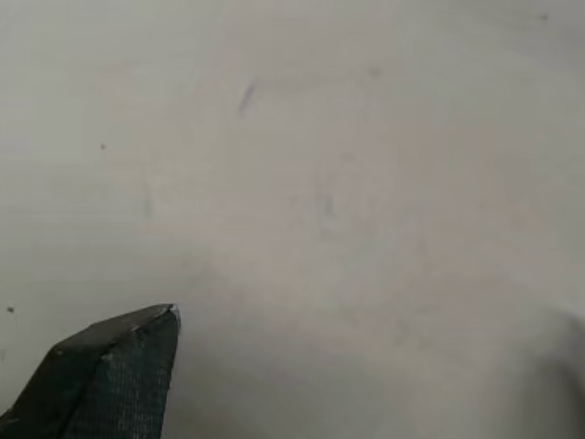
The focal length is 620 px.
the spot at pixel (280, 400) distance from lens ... 100mm
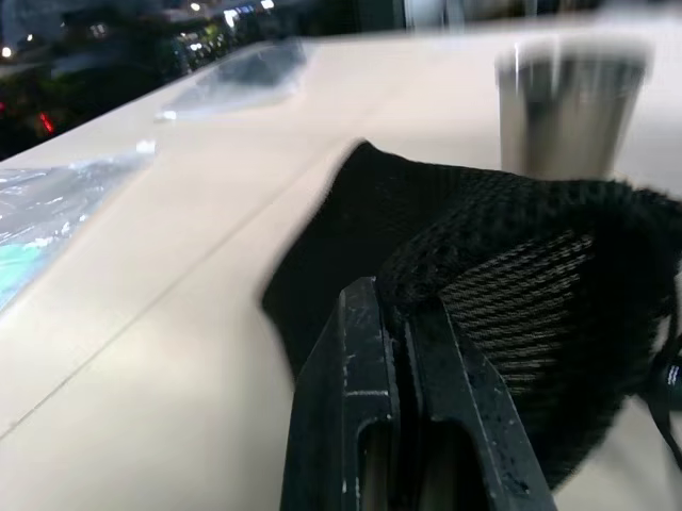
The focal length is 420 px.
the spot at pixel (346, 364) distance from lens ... 61mm
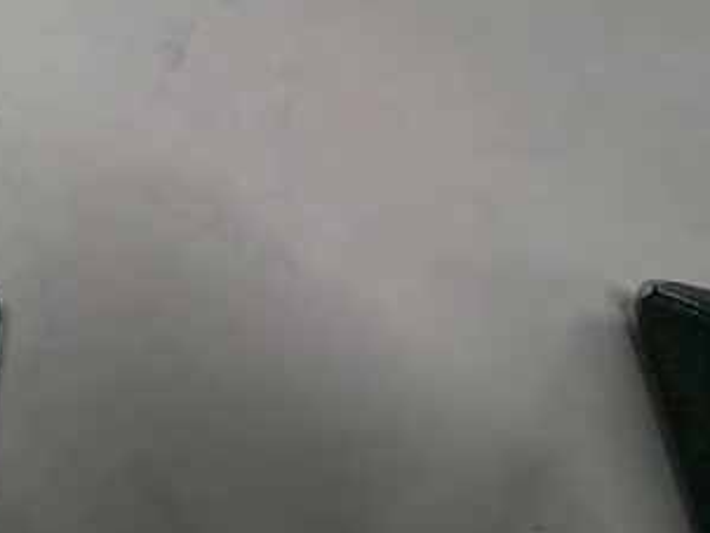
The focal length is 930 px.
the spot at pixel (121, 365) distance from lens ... 100mm
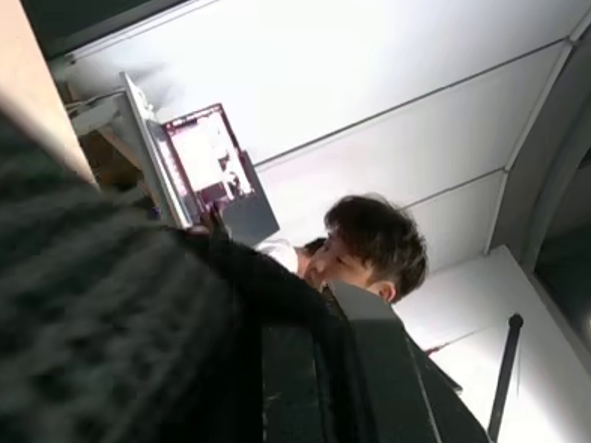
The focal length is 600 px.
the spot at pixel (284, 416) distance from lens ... 59mm
